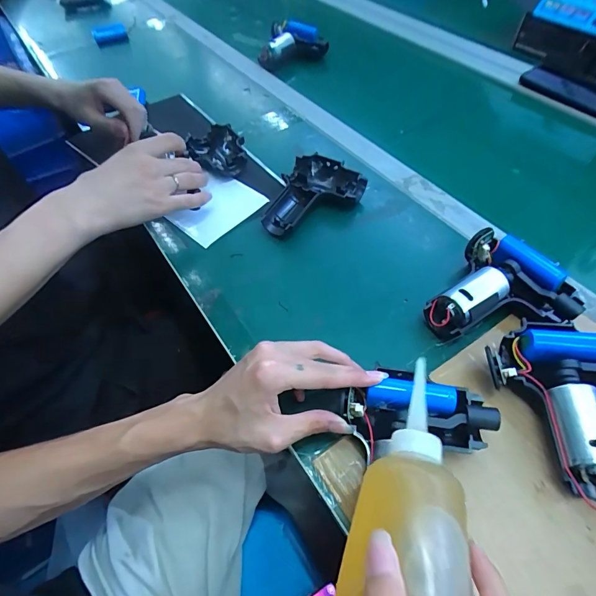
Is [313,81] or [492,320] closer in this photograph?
[492,320]

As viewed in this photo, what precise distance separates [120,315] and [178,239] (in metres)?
0.163

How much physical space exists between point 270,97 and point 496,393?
58.1cm

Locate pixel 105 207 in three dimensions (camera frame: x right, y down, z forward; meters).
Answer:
(-0.194, -0.091, 0.383)

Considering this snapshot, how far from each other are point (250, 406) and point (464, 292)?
0.221 meters

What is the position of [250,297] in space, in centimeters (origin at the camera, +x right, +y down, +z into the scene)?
(-5.2, -0.1, 41.9)

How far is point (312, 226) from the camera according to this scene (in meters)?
0.470

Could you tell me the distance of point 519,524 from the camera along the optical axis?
0.272 meters

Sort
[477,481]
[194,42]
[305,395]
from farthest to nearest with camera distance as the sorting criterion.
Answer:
1. [194,42]
2. [305,395]
3. [477,481]

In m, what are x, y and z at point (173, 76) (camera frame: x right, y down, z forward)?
(-0.266, -0.474, 0.814)

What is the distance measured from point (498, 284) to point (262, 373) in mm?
241

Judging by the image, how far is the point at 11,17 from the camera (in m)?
0.866

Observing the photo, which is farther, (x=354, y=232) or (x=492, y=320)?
(x=354, y=232)

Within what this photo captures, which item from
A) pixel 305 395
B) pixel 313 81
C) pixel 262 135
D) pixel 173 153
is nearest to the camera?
pixel 305 395

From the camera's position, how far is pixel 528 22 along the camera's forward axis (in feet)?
2.332

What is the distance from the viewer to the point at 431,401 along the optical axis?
28.5 cm

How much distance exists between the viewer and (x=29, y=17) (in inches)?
34.45

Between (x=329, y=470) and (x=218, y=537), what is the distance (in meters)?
0.203

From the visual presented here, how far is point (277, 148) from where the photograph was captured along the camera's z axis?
614 mm

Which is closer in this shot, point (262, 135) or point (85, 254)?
point (85, 254)

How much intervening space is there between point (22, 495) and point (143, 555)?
0.529 feet

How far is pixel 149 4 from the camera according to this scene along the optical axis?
36.38 inches

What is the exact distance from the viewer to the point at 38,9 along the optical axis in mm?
851
